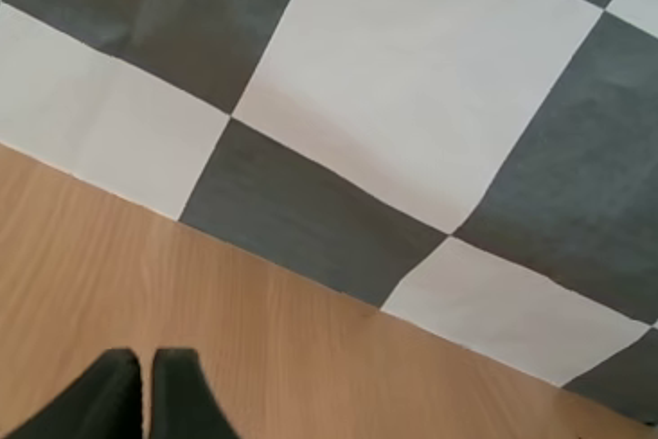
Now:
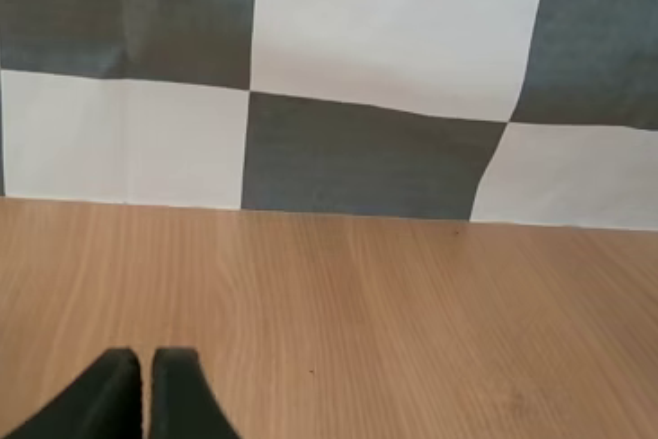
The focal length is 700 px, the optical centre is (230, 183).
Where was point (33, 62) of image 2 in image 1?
[35, 7]
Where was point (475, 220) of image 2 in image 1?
[385, 310]
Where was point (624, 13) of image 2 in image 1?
[583, 179]
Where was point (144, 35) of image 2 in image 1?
[155, 26]
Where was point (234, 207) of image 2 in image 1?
[172, 217]
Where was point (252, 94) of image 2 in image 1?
[231, 120]
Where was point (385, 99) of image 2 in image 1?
[350, 173]
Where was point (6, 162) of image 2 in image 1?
out of view
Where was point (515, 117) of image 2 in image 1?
[457, 233]
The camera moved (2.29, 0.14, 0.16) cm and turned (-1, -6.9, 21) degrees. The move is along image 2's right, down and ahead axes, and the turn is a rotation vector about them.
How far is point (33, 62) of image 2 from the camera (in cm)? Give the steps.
Same point in image 1: (35, 7)
Lens distortion: small
Corrected for the turn = (35, 7) rotated by (1, 6.9, -21) degrees = (71, 64)
Disparity in x = 71 - 33 = 38 px
Pixels from centre = 71 - 230 = -159 px
Depth = (focal length × move right - pixels from centre × move ahead) / disparity = (700 × 2.29 - (-159) × 0.16) / 38 = (1603 - (-25.44)) / 38 = 1628.44 / 38 = 42.9 cm
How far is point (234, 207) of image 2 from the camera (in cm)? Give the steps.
Same point in image 1: (172, 217)
Lens distortion: small
Corrected for the turn = (172, 217) rotated by (1, 6.9, -21) degrees = (268, 208)
Disparity in x = 268 - 234 = 34 px
Pixels from centre = 268 - 230 = 38 px
Depth = (focal length × move right - pixels from centre × move ahead) / disparity = (700 × 2.29 - 38 × 0.16) / 34 = (1603 - 6.08) / 34 = 1596.92 / 34 = 47.0 cm
